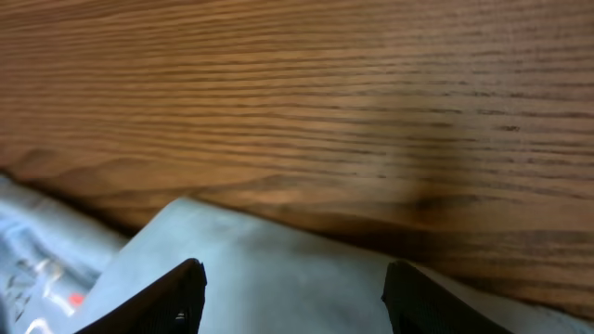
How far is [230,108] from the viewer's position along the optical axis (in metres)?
0.150

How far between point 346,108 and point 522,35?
66 millimetres

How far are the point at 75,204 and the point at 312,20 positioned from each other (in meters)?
0.187

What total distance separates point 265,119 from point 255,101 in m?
0.010

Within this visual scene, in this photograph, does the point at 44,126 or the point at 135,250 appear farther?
the point at 44,126

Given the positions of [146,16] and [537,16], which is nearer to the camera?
[537,16]

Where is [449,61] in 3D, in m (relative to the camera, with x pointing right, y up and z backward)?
(0.059, 0.040, -0.113)

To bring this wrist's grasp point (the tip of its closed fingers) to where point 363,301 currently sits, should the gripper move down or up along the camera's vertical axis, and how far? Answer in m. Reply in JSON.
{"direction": "down", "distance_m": 0.018}

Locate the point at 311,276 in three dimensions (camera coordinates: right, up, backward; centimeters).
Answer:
(0.7, -4.6, -12.6)

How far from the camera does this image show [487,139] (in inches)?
4.33

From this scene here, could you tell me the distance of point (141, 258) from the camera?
0.515ft

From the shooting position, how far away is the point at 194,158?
0.521 feet

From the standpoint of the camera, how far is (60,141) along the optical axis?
19.9cm

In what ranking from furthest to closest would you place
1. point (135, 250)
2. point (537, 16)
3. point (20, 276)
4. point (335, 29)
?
point (20, 276)
point (135, 250)
point (335, 29)
point (537, 16)

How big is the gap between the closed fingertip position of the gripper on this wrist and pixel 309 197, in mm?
47

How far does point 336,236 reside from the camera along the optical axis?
13.3cm

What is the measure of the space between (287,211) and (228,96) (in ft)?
0.209

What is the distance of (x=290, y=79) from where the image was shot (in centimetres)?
13.8

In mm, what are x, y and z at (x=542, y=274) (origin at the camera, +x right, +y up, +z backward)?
(88, -38, -106)

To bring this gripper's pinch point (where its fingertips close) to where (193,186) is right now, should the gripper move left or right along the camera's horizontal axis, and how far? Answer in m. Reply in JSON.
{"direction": "left", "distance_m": 0.053}

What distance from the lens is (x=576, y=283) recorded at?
10.2cm

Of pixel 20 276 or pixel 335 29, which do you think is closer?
pixel 335 29

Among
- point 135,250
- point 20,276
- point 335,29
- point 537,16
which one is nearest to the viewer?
point 537,16

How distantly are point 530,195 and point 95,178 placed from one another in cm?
22.5

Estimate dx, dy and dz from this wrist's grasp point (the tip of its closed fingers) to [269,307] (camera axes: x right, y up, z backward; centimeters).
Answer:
(-1.0, -2.5, -3.1)

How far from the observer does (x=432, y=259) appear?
11.8 centimetres

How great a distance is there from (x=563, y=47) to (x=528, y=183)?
0.047 m
